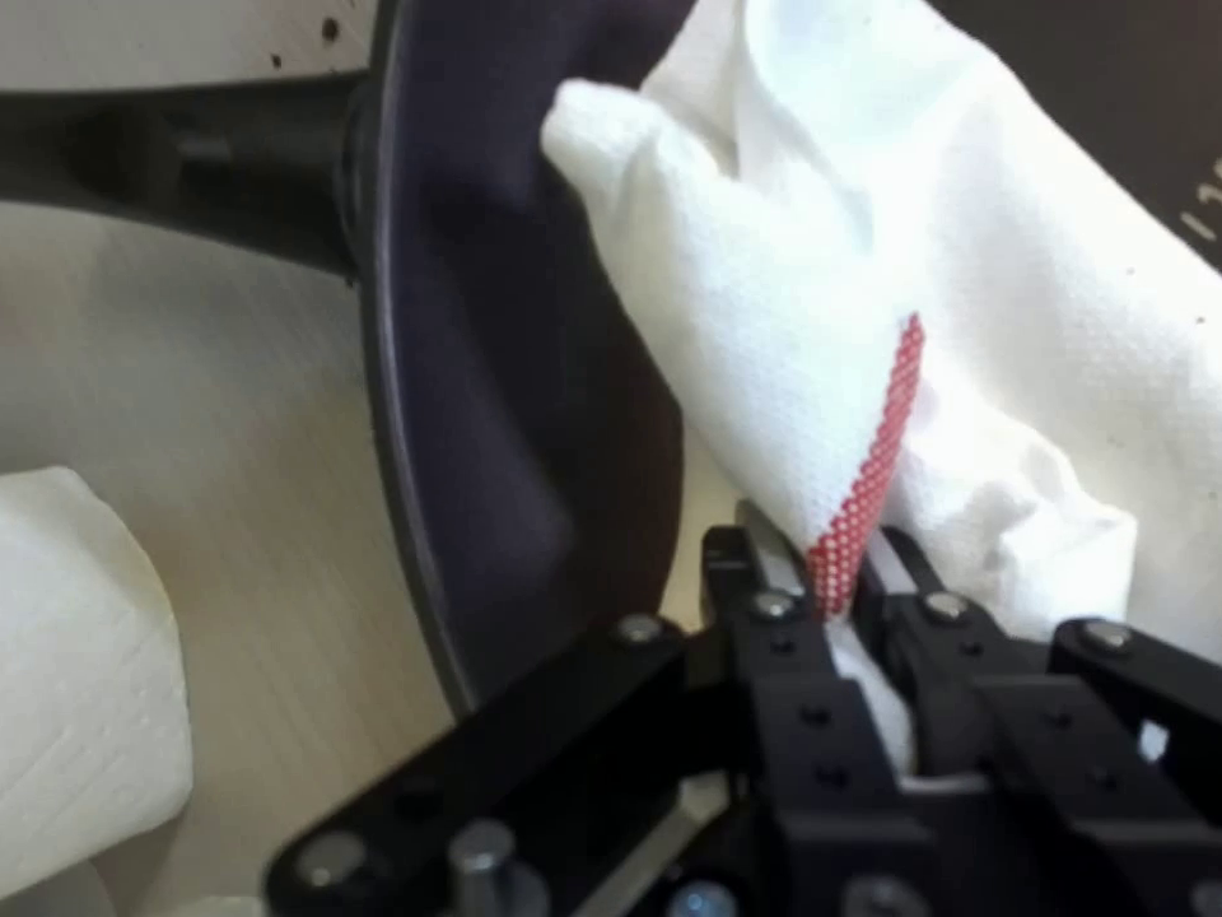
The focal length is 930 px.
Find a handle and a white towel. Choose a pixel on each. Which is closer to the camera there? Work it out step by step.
Handle: at (205, 161), depth ≈ 19.1 cm
White towel: at (1133, 469), depth ≈ 15.1 cm
Depths: 15.1 < 19.1
Closer: white towel
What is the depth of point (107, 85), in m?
0.320
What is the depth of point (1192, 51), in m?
0.144
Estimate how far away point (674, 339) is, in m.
0.148
